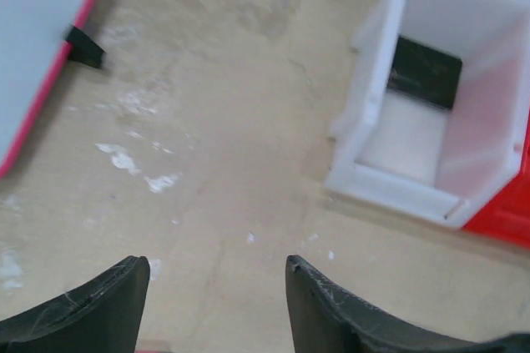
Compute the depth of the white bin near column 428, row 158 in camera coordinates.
32.7cm
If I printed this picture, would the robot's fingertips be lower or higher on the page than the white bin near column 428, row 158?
lower
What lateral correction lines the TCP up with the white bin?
right 18.6cm
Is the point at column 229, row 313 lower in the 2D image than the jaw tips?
yes
